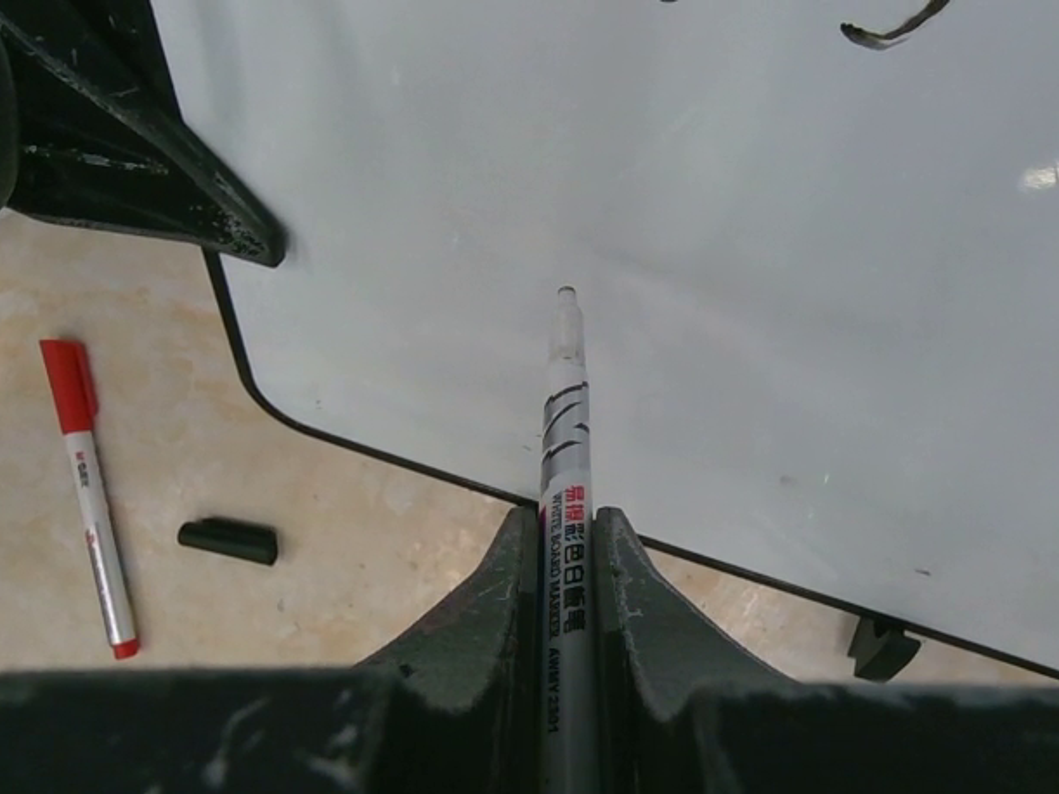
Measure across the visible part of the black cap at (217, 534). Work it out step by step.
Physical span ≈ 4.3 cm
Opposite edges: (183, 526), (278, 548)
Span in the image = sqrt((278 - 183)^2 + (548 - 526)^2) = 98 px
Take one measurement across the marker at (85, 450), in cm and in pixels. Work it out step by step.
Physical span ≈ 14.1 cm
Opposite edges: (60, 339), (133, 654)
Span in the image = sqrt((133 - 60)^2 + (654 - 339)^2) = 323 px
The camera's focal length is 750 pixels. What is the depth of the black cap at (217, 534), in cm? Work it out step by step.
Depth = focal length * physical span / span in the image = 750 * 4.3 / 98 = 32.9 cm
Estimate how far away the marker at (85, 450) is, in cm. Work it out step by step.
Depth = focal length * physical span / span in the image = 750 * 14.1 / 323 = 32.7 cm
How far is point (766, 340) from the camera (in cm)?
20.8
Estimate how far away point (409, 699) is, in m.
0.036
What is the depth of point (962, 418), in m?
0.209
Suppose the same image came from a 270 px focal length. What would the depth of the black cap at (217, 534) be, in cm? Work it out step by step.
Depth = focal length * physical span / span in the image = 270 * 4.3 / 98 = 11.8 cm
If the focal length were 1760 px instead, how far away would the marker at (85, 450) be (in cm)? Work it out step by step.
Depth = focal length * physical span / span in the image = 1760 * 14.1 / 323 = 76.8 cm
